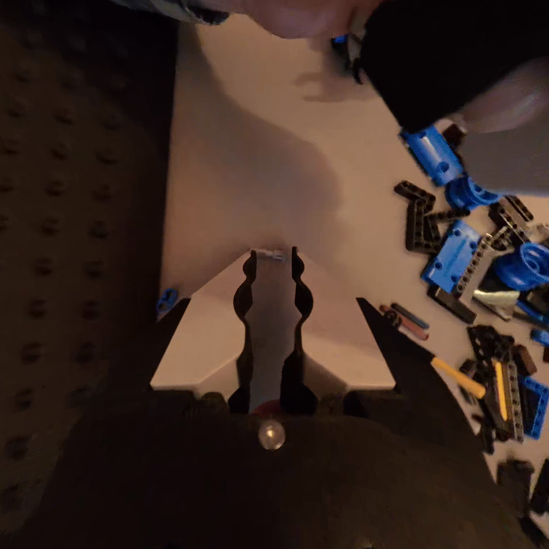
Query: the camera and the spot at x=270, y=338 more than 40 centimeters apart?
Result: no
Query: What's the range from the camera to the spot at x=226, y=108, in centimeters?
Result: Looks like 16.9 centimeters.
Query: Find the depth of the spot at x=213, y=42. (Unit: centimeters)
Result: Depth: 17.4 centimeters.
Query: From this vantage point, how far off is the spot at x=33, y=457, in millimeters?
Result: Looks like 109 millimeters.
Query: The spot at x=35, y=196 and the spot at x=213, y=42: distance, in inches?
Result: It's about 6.5 inches.
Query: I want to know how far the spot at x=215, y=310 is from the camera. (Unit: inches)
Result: I'd say 3.4 inches.
